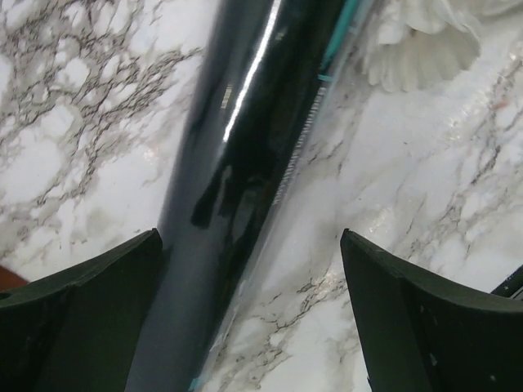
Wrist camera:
Nearest to the fingers out of the long black tube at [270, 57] and the white feathered shuttlecock at [422, 41]? The long black tube.
